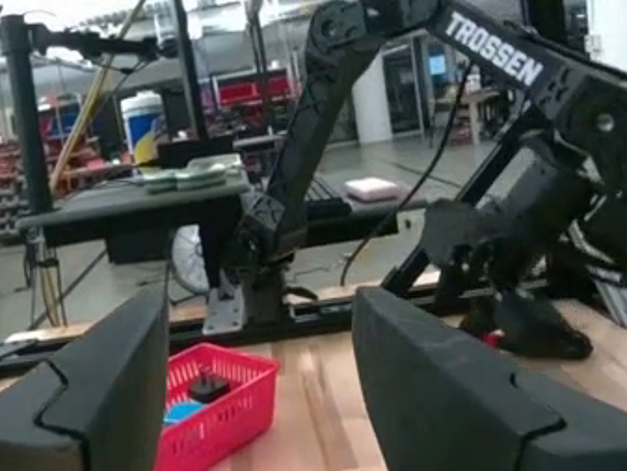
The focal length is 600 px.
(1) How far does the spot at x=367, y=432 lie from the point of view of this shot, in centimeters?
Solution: Roughly 51.4 cm
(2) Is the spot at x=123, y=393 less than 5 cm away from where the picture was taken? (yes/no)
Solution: No
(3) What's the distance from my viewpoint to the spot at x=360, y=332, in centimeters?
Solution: Roughly 10.4 cm
